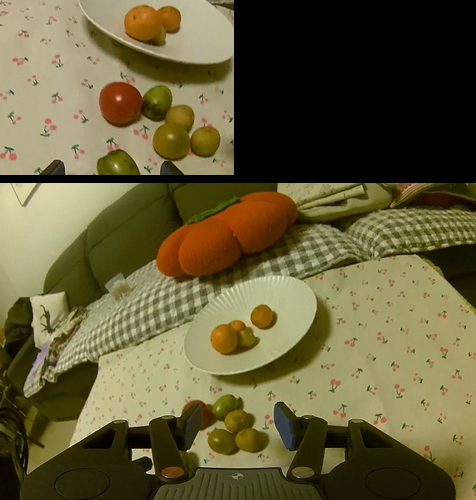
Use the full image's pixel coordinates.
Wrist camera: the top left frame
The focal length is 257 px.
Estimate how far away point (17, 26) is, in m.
0.292
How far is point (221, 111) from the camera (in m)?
0.257
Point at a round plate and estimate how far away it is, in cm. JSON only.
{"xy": [202, 46], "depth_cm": 30.7}
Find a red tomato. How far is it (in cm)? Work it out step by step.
Location: (120, 103)
Edge pixels: (99, 104), (142, 104)
Size in pixels = 142 − 99 = 43 px
Actual size ≈ 3.7 cm
Distance from the camera = focal length × actual size / size in pixels = 257 × 3.7 / 43 = 22.1 cm
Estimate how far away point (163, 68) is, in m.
0.289
